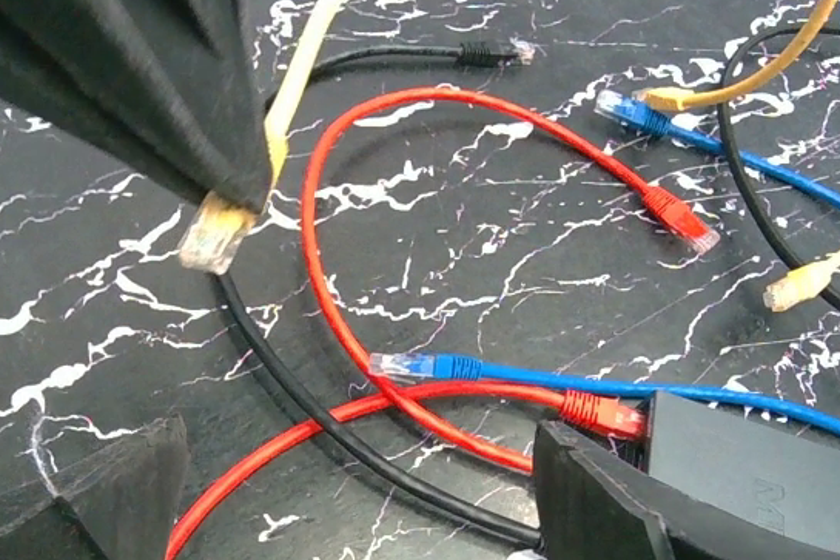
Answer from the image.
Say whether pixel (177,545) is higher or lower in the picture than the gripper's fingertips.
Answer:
lower
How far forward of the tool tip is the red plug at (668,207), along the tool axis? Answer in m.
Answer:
0.191
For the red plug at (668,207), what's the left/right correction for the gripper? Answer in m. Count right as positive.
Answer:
0.152
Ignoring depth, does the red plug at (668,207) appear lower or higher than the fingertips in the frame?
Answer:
higher
